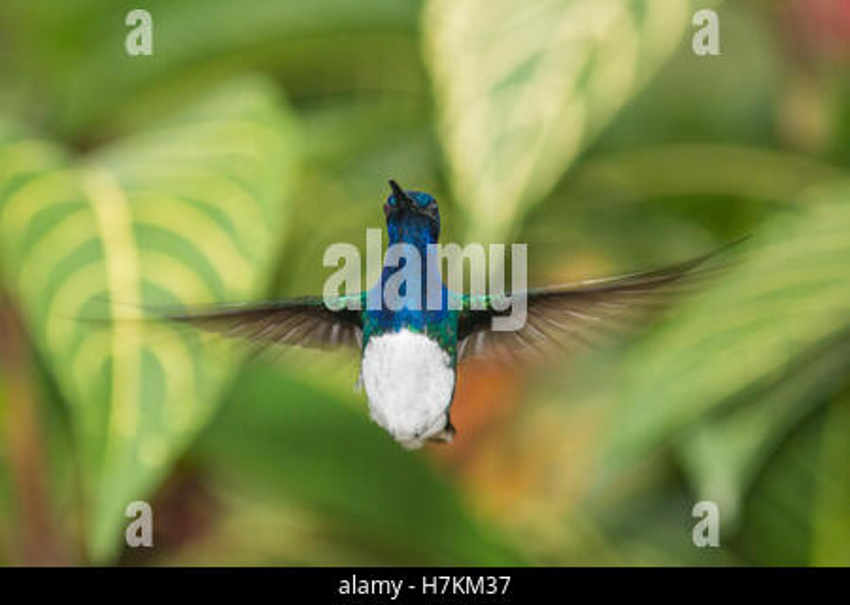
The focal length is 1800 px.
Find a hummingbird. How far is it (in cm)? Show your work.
Pixel: (433, 331)
Edge pixels: (161, 316), (701, 271)
Apparent span = √((701 - 161)² + (316 - 271)²) = 542 px
Actual span ≈ 11.5 cm
Depth = focal length · actual span / apparent span = 1800 · 11.5 / 542 = 38.2 cm
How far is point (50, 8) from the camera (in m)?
0.544
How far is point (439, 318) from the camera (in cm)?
38.9
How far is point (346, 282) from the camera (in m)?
0.446
